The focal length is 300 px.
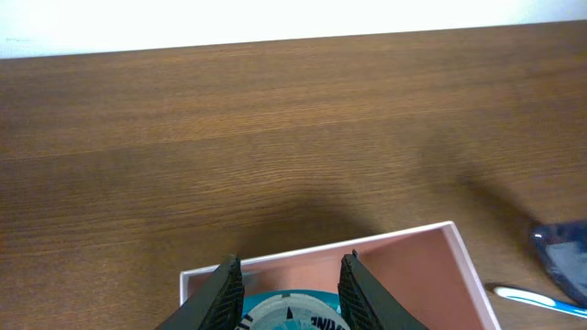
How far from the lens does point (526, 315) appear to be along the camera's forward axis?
0.909 ft

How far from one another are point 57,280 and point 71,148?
13.7cm

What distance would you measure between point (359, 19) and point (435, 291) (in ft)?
1.162

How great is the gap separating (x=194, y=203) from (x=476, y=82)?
0.400 meters

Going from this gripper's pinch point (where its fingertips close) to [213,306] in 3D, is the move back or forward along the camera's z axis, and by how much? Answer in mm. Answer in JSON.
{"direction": "back", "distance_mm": 32}

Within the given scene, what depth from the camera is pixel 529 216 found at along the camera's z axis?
32.4 centimetres

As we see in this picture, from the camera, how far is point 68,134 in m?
0.329

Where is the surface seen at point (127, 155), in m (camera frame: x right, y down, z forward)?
(-0.181, -0.011, 0.322)

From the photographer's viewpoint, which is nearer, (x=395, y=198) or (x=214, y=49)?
(x=395, y=198)

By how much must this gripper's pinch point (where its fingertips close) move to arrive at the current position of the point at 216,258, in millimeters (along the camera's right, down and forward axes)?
(-72, 54, 186)

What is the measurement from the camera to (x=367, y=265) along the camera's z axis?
28.4cm

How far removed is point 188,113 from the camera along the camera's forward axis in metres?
0.353

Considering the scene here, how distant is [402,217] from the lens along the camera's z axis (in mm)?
313

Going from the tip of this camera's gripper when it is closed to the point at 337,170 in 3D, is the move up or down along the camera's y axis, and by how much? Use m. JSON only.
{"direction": "up", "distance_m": 0.028}

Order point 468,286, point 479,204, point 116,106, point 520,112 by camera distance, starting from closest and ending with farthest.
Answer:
point 468,286 < point 479,204 < point 116,106 < point 520,112

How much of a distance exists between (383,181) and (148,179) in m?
0.254

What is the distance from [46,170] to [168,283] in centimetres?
18.1

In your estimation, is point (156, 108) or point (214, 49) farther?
point (214, 49)

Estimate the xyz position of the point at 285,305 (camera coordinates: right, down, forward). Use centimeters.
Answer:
(-0.2, 3.6, 7.7)

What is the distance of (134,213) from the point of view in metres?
0.294

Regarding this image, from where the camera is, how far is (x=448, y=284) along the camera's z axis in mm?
220

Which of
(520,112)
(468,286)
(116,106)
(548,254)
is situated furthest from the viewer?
(520,112)

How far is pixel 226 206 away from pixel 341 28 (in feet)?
0.980

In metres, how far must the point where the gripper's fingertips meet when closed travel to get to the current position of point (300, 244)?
0.202

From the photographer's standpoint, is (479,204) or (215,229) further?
(479,204)

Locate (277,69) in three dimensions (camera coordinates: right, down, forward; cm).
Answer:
(-2.2, -12.8, 39.4)

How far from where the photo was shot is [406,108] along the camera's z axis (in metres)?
0.380
